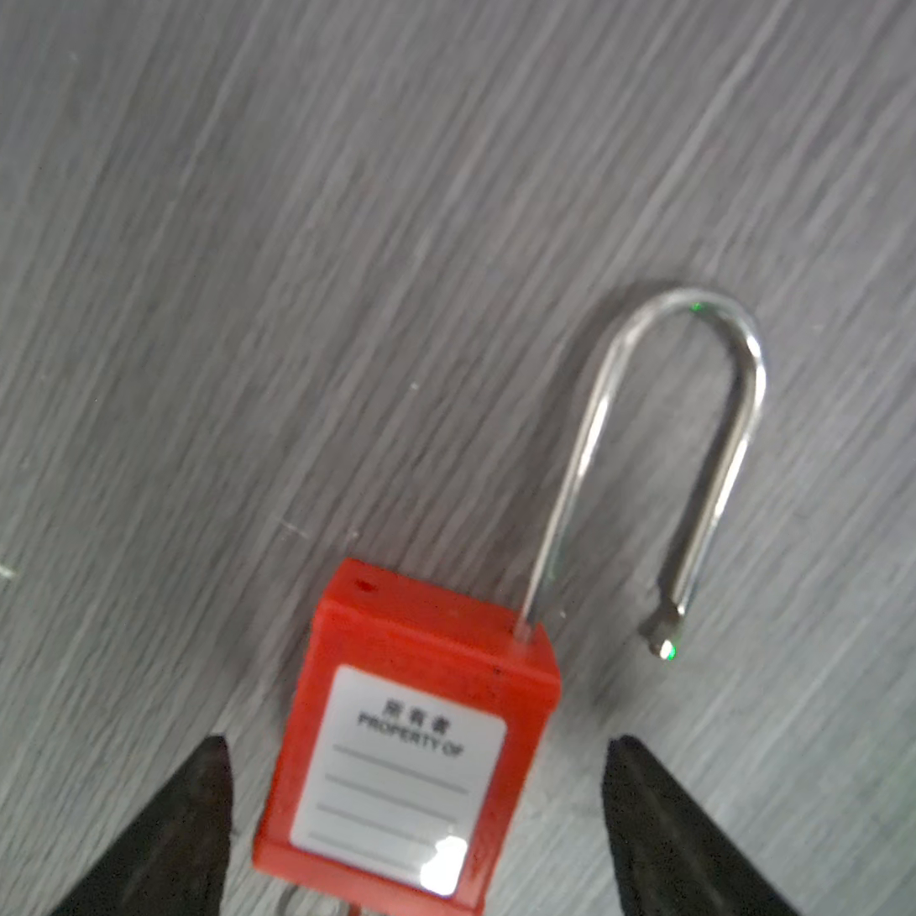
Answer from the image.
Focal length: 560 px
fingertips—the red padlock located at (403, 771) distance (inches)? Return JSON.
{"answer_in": 0.3}
